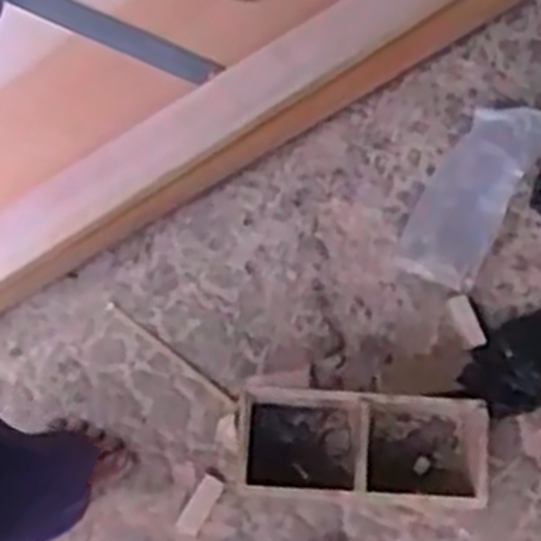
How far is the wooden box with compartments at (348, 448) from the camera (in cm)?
132.2
